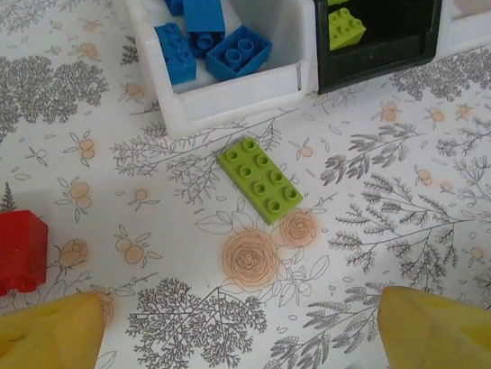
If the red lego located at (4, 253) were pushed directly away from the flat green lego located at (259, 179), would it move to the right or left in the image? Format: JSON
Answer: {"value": "left"}
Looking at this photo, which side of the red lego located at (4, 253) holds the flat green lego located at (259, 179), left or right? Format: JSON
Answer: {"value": "right"}
